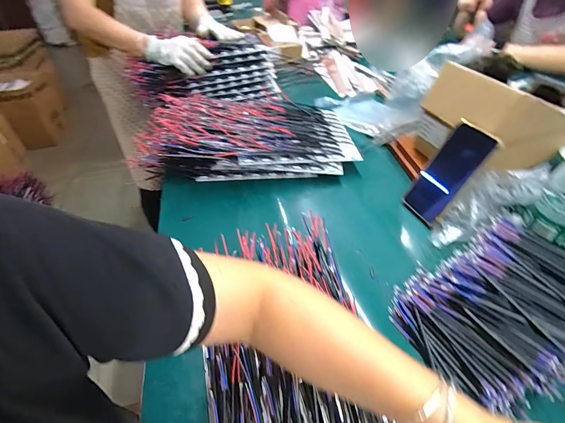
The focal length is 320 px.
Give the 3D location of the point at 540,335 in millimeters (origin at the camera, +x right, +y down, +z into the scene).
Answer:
(275, 133, 340)

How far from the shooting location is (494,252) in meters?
0.40

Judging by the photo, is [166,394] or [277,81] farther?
[277,81]

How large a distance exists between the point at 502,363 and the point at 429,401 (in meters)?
0.19

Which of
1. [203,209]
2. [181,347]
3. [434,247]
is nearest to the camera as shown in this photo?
[181,347]

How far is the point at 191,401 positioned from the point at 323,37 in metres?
1.21

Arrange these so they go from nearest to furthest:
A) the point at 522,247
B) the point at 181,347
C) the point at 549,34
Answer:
the point at 181,347 < the point at 522,247 < the point at 549,34

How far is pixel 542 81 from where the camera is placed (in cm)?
59.0

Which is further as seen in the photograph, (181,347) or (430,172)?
(430,172)

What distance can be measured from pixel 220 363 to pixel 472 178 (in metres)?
0.44

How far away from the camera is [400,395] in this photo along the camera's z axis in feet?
0.73

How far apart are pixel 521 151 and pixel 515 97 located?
0.346ft

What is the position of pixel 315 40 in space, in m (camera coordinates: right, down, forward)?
(0.124, -0.639, 1.183)

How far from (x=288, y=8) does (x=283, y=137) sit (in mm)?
952

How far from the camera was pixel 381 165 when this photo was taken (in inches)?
27.81

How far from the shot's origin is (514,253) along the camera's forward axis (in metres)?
0.39

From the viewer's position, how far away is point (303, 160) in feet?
2.01

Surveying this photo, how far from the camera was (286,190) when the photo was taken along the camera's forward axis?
0.62 meters

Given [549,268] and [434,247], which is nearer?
[549,268]

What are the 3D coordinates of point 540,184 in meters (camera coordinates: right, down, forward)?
(0.345, -0.036, 0.424)

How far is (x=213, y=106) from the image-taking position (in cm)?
66.9

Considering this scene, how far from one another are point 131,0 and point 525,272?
99.2 centimetres

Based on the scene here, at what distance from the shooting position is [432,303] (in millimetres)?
403
